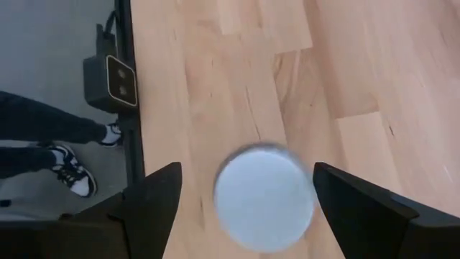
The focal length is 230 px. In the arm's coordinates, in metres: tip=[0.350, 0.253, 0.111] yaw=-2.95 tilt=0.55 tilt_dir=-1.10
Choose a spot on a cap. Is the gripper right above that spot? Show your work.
Cap: at (298, 208)
Spot straight below the gripper: (251, 170)
Gap right in the picture ≈ 0.023 m
Gap up in the picture ≈ -0.018 m
Picture right, in the arm's axes = (cos(yaw), sin(yaw)) = (cos(-2.95), sin(-2.95)) = (-0.982, -0.190)
Picture up, in the arm's axes = (-sin(yaw), cos(yaw)) = (0.190, -0.982)
Move = gap right × picture right + gap up × picture up = 0.023 × (-0.982, -0.190) + (-0.018) × (0.190, -0.982) = (-0.026, 0.013) m
New position = tip + move = (0.350, 0.253) + (-0.026, 0.013) = (0.324, 0.266) m
Distance to move = √((-0.026)² + 0.013²) = 0.029 m
Lined up (within 0.02 m)? 0.029 ≥ 0.02, so no
